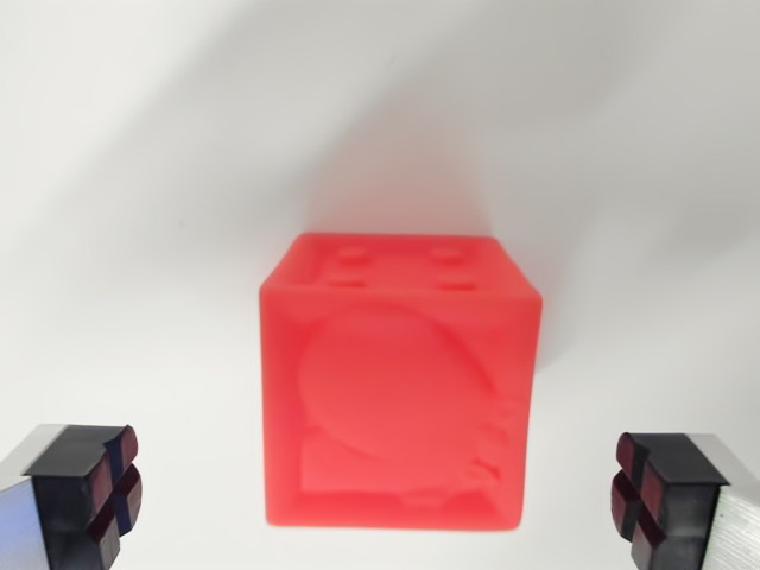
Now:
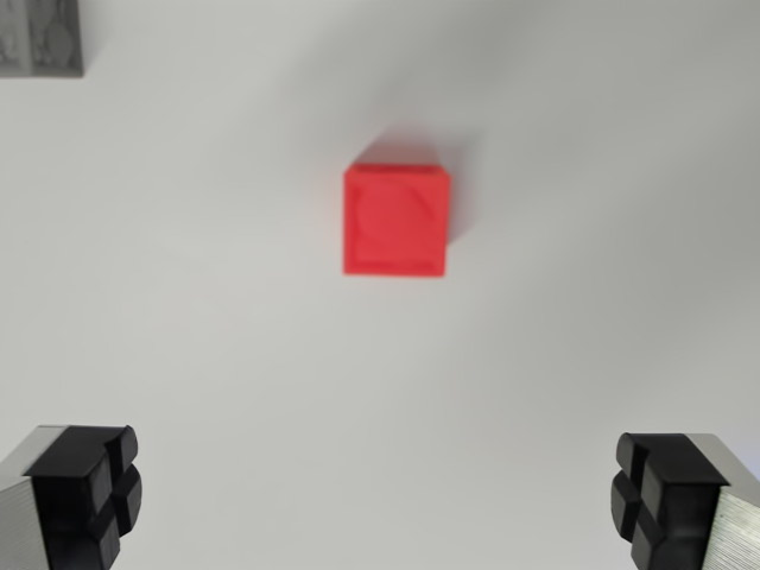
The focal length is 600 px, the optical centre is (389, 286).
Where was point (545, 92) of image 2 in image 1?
[733, 78]
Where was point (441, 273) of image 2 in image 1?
[513, 525]
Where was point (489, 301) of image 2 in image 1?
[587, 499]
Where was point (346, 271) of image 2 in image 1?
[276, 520]
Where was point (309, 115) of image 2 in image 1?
[205, 133]
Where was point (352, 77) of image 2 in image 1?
[297, 48]
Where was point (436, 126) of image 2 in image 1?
[486, 155]
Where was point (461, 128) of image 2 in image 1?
[540, 160]
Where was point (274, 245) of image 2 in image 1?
[148, 397]
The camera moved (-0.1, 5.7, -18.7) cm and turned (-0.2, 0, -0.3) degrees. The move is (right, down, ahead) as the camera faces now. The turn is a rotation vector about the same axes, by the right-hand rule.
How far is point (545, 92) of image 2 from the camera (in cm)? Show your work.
In image 1: (733, 78)
Lens distortion: small
With the camera's turn undone = (733, 78) rotated by (0.2, 0, 0.3) degrees = (735, 77)
Parallax in x = 735 − 545 = 190 px
Pixels from centre = 735 − 389 = 346 px
Depth = (focal length × move right − pixels from centre × move ahead) ÷ parallax = (600 × (-0.1) − 346 × (-18.7)) ÷ 190 = (-60 − (-6470.2)) ÷ 190 = 6410.2 ÷ 190 = 33.7 cm
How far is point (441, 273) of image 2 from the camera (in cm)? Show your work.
In image 1: (513, 525)
Lens distortion: small
With the camera's turn undone = (513, 525) rotated by (0.2, 0, 0.3) degrees = (512, 523)
Parallax in y = 523 − 273 = 250 px
Pixels from centre = 523 − 286 = 237 px
Depth = (focal length × move down − pixels from centre × move ahead) ÷ parallax = (600 × 5.7 − 237 × (-18.7)) ÷ 250 = (3420 − (-4431.9)) ÷ 250 = 7851.9 ÷ 250 = 31.4 cm
